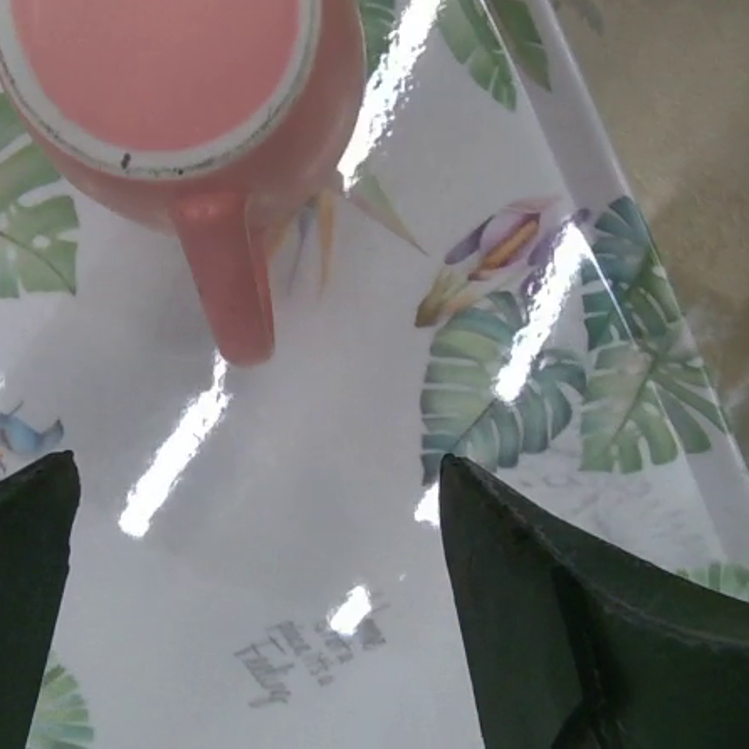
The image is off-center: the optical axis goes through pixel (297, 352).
Input: With axes x right, y up, z forward, give the vector in centimeters that goes from the camera to the pink mug.
Output: (-2.0, 5.1, 12.2)
